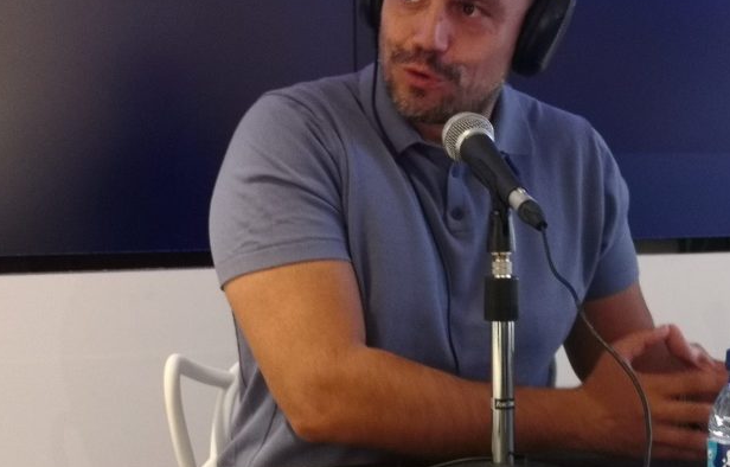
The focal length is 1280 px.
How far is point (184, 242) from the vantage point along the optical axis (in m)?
2.60

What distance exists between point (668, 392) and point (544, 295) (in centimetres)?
34

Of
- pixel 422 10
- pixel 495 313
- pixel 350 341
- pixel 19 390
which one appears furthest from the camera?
pixel 19 390

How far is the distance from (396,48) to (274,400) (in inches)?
18.7

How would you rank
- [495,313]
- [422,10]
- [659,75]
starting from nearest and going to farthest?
[495,313]
[422,10]
[659,75]

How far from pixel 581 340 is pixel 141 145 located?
1.14 meters

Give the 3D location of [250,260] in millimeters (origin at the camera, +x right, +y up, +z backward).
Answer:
(-129, -30, -1452)

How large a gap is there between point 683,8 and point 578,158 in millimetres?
1385

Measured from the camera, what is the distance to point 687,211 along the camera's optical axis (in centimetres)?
302

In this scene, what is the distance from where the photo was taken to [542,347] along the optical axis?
164cm

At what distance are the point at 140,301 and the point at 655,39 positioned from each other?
135 cm

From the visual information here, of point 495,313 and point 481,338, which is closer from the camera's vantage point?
point 495,313

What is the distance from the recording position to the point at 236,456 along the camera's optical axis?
63.0 inches

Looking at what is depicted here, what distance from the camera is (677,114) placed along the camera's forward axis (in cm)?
300

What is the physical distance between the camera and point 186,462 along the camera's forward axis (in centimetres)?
190

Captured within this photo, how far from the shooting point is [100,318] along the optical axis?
2.45 m

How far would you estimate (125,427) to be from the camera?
2.49m

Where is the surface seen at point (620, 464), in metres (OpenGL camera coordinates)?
(0.27, -0.24, -1.32)

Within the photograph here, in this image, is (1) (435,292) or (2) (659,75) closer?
(1) (435,292)

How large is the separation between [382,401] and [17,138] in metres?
1.35

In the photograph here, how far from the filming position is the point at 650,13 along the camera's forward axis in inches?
117

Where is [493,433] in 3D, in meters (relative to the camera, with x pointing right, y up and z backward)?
(0.12, -0.19, -1.20)

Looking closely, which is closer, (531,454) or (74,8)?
(531,454)
